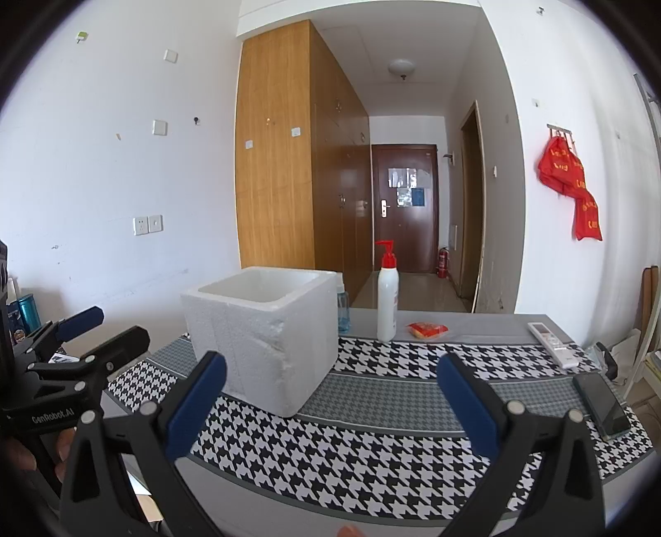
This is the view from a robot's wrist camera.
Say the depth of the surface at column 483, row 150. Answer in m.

About 1.634 metres

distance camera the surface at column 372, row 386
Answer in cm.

About 36.1 centimetres

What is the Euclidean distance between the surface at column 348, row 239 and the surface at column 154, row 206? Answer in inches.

About 70.3 inches

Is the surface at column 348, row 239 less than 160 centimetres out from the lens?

No

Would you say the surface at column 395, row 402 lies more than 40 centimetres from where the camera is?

No

